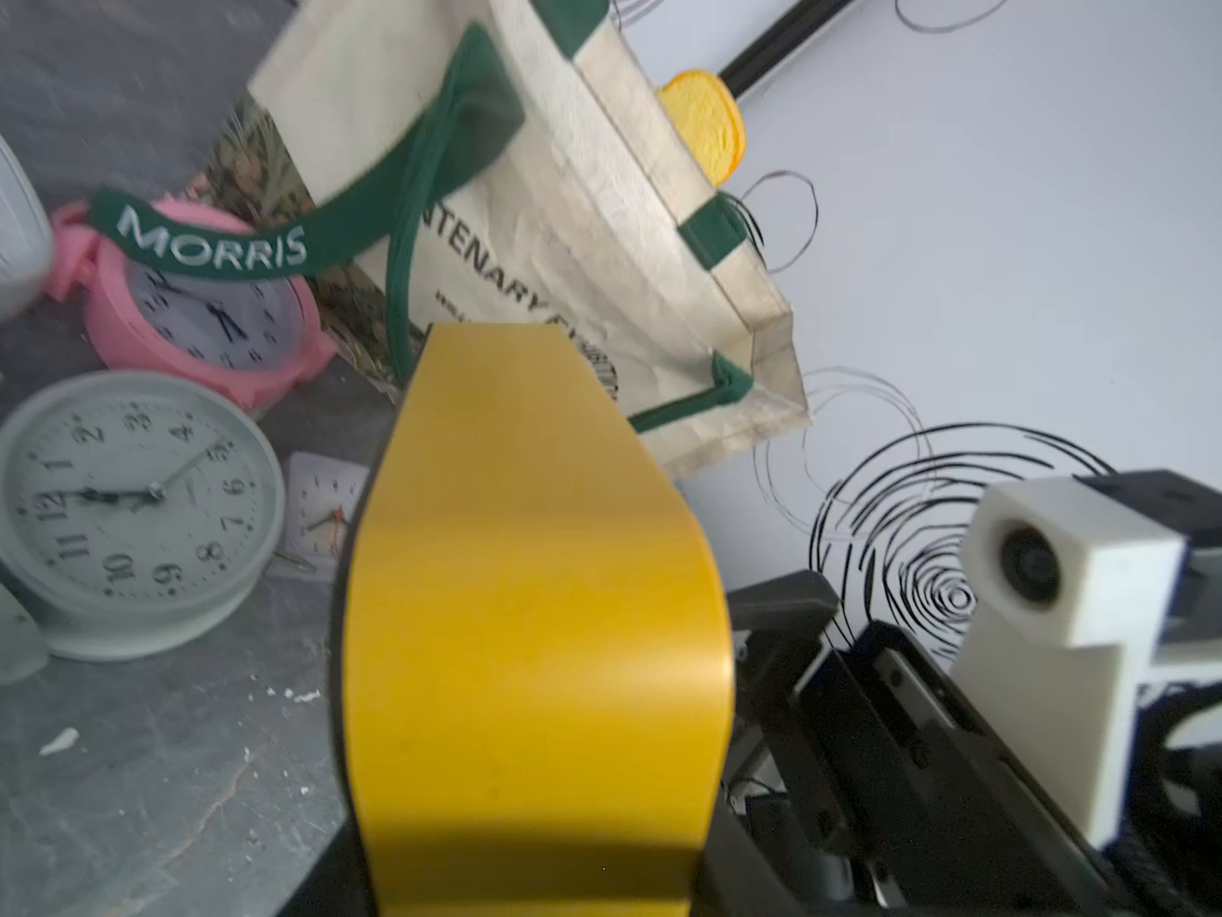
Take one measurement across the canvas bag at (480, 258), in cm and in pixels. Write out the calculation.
True size ≈ 26.2 cm
Edge pixels: (353, 337), (678, 137)
Size in the image = √((678 - 353)² + (337 - 137)²) = 382 px
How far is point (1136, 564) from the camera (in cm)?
11.1
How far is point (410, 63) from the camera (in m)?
0.221
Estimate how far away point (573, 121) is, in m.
0.340
